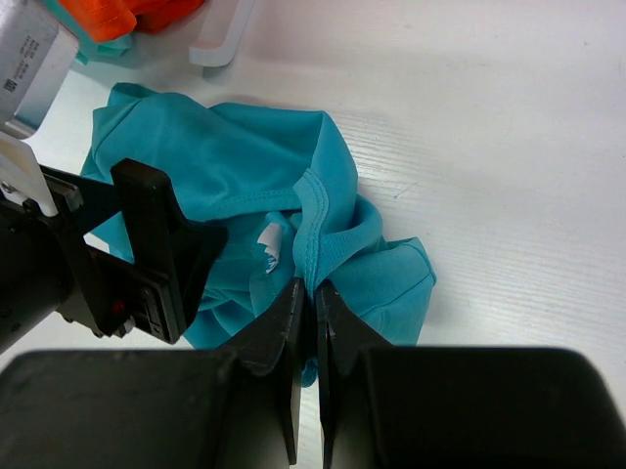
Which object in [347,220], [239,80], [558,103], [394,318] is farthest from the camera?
[239,80]

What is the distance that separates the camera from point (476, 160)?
0.281 metres

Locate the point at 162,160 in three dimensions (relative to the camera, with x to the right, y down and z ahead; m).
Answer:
(-0.105, -0.052, 0.273)

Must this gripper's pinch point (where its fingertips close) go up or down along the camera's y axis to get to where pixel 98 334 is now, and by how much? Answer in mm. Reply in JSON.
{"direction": "down", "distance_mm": 30}

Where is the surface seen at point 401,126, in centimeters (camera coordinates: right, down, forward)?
(7.2, -8.3, 30.0)

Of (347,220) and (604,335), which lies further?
(604,335)

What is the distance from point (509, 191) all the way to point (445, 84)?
9.6 centimetres

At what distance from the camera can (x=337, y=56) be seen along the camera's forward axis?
324 millimetres

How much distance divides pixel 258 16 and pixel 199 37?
0.058 metres

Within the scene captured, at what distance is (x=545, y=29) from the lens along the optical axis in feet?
0.922

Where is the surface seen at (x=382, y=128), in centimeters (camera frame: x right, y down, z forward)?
(5.8, -8.3, 30.4)

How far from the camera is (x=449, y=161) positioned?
287 mm

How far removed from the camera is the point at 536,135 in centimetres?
27.2

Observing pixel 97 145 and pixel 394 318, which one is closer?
pixel 394 318

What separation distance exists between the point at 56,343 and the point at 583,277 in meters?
0.441

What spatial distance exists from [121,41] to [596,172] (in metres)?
0.410

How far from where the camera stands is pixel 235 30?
13.69 inches

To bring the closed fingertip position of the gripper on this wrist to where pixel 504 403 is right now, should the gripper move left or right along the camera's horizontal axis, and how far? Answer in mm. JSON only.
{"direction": "right", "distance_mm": 16}

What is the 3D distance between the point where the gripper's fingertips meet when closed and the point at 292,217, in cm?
9.9

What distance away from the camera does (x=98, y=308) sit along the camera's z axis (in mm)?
183

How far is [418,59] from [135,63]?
274 mm

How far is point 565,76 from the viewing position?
272mm

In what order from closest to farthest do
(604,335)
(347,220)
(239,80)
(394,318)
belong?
1. (347,220)
2. (394,318)
3. (604,335)
4. (239,80)

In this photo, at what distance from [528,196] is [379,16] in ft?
0.622

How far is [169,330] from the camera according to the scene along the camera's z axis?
0.195m

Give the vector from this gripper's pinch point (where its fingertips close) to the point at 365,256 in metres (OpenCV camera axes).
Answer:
(0.028, -0.009, 0.043)

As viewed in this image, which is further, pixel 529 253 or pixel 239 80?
pixel 239 80
